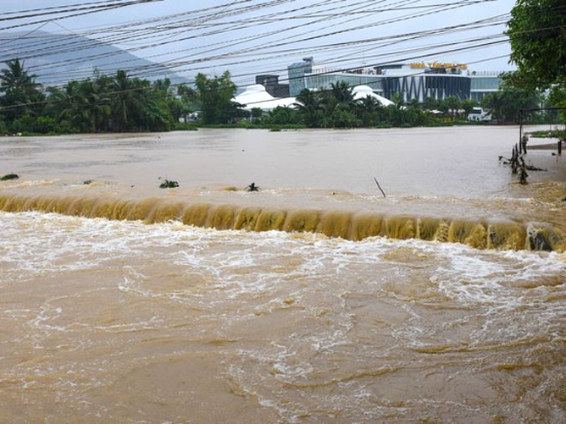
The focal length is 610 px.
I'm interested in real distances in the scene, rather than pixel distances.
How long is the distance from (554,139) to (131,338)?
39.6 meters

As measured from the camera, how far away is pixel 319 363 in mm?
5626

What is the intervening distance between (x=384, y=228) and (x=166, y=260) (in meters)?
3.66

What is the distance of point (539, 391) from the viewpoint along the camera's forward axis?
498 centimetres

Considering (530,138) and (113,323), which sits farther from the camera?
(530,138)

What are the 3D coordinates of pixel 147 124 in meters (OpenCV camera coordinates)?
(-14.69, -9.49, 66.62)

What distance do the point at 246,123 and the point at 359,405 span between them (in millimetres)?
76400

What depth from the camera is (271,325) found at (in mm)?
6650

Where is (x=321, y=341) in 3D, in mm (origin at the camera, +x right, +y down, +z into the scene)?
(389, 1307, 6165)

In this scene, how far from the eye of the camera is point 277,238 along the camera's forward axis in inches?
418

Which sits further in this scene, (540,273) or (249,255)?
(249,255)

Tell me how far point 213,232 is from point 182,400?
21.1 feet

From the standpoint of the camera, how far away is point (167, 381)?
211 inches

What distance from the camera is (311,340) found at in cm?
620

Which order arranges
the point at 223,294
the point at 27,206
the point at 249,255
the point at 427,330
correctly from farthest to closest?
the point at 27,206 > the point at 249,255 > the point at 223,294 > the point at 427,330

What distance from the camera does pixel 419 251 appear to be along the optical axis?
9389 millimetres

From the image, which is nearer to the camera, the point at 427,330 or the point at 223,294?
the point at 427,330

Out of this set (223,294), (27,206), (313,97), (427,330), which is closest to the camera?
(427,330)

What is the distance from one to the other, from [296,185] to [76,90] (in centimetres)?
5335

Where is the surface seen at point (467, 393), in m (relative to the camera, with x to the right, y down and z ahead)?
(1.51, 1.48, 4.99)

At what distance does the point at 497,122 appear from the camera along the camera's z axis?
74908 mm

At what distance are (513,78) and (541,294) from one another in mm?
18920

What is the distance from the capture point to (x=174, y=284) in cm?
827
